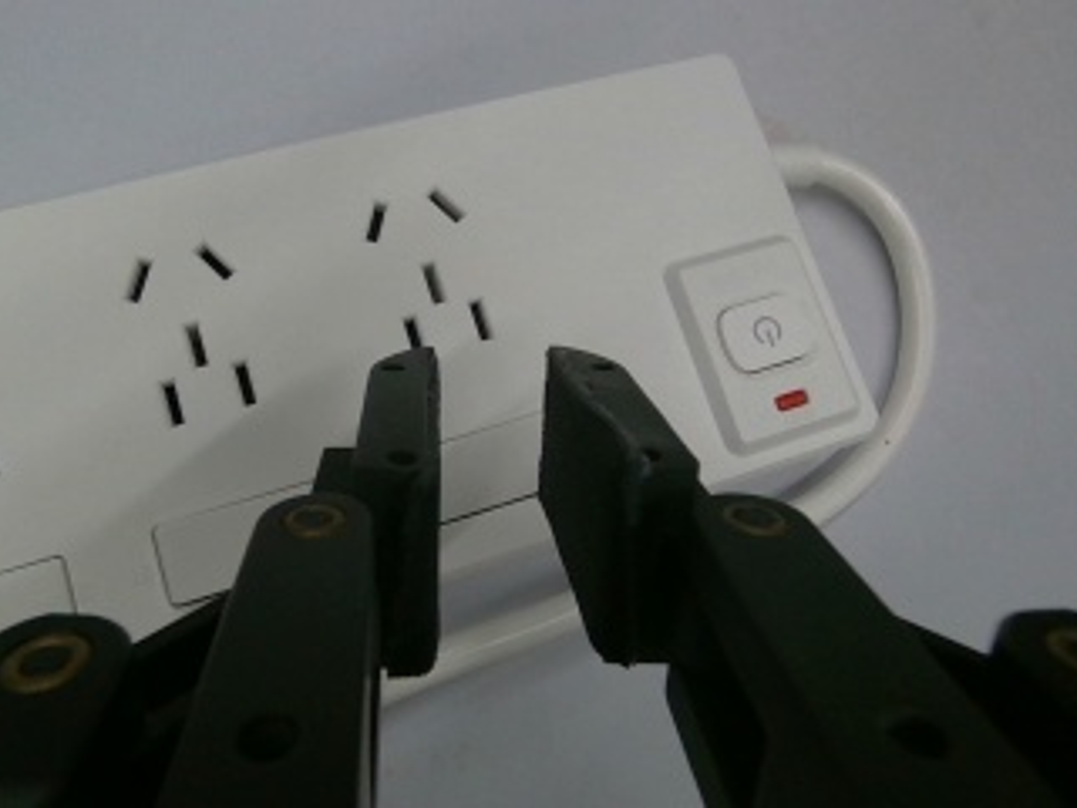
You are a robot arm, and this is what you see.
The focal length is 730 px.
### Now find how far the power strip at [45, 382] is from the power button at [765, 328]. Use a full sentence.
The 3D distance between the power button at [765, 328] and the power strip at [45, 382] comes to 130 millimeters.

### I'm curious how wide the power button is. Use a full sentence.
The power button has a width of 12 millimeters.

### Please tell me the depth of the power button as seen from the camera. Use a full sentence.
Relative to the camera, the power button sits at a depth of 138 millimeters.

